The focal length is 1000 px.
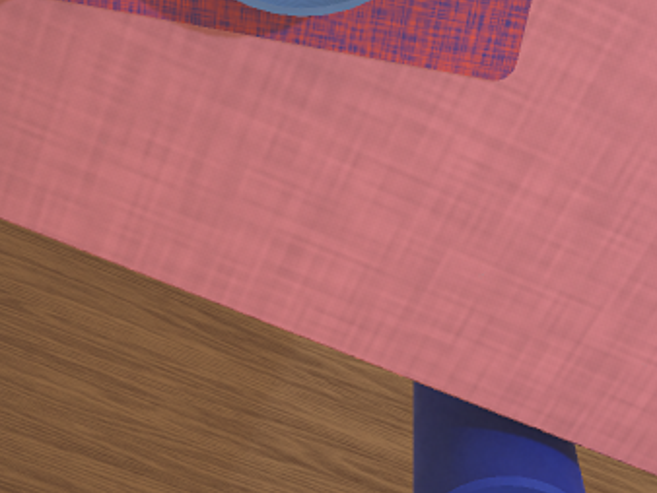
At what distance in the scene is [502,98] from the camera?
40.6cm

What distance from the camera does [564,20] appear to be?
39.0 centimetres

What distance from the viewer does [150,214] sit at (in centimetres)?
44.2

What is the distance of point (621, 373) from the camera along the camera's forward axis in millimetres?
459

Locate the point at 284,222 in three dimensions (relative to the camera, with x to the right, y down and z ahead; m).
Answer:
(-0.019, -0.011, 0.439)

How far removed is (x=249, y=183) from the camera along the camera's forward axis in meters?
0.432

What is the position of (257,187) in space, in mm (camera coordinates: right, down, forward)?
(-30, -25, 432)

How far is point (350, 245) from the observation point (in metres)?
0.441

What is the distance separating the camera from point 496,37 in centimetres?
39.5

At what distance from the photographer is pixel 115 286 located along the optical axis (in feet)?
4.492

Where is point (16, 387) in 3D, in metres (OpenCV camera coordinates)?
(-0.440, 0.200, 1.455)

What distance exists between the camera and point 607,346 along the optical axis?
453 mm
